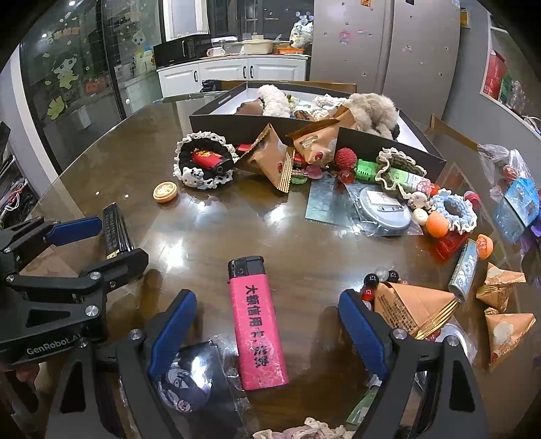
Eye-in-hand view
Query: Along the viewing direction, how far away is the pink lighter at column 257, row 320 in inches? Roughly is fine. Number only.
Result: 4
Query: Give the depth of the point at column 213, row 65 relative to the camera. [inches] Roughly is fine. Number only.
Result: 48
Query: Quick one: depth of the point at column 268, row 103 in inches? Roughly is fine. Number only.
Result: 9
